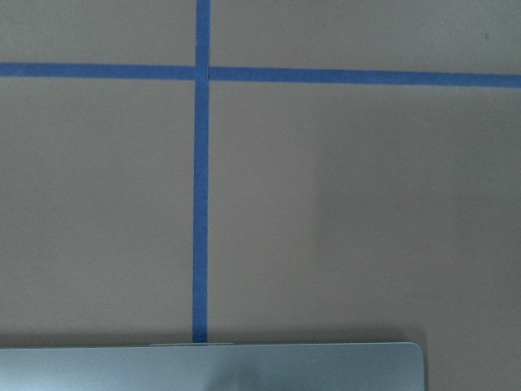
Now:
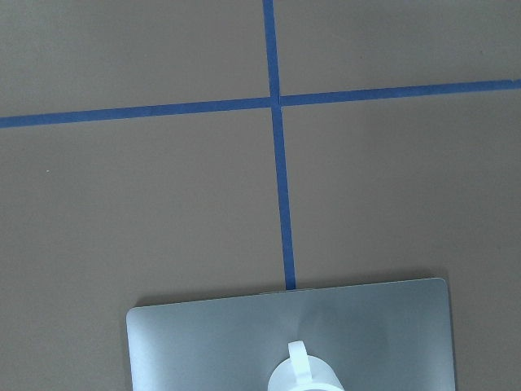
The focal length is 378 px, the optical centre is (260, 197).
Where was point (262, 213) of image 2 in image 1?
[168, 226]
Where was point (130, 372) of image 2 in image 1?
out of view
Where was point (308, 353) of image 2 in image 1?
out of view
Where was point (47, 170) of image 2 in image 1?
out of view
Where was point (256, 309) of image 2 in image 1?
[141, 368]
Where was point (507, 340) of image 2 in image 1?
out of view
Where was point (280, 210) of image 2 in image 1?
[194, 225]
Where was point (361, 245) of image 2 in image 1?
[304, 285]
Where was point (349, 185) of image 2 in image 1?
[295, 198]
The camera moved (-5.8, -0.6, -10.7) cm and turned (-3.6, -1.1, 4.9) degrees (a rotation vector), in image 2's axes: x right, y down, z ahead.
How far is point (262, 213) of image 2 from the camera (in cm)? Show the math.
Match in image 1: (168, 226)
Lens distortion: small
With the camera's turn undone = (168, 226) rotated by (3.6, 1.1, -4.9) degrees = (178, 210)
Parallax in x = 178 - 262 = -84 px
Pixels from centre = 178 - 260 = -82 px
Depth = (focal length * move right - pixels from centre * move ahead) / parallax = (378 * (-5.8) - (-82) * (-10.7)) / (-84) = (-2192.4 - 877.4) / (-84) = -3069.8 / (-84) = 36.5 cm
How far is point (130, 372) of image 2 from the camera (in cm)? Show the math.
Match in image 1: out of view, so can't triangulate
Depth by eye ≈ 36.3 cm
